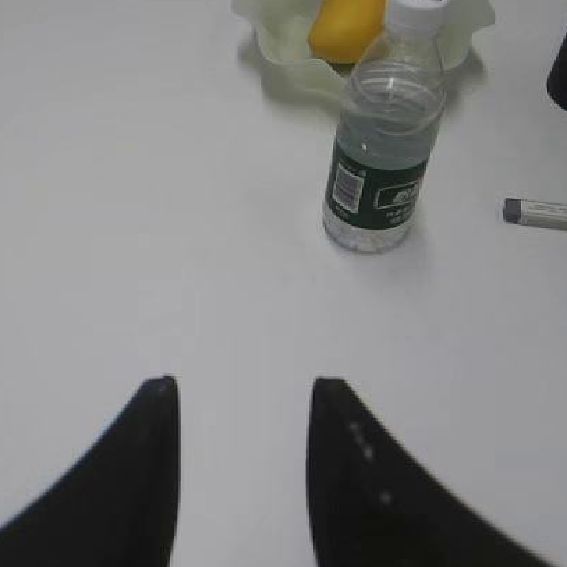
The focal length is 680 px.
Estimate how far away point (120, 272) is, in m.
0.444
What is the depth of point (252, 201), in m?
0.487
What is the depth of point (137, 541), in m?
0.080
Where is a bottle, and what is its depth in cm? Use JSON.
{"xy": [392, 98], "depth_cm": 37.2}
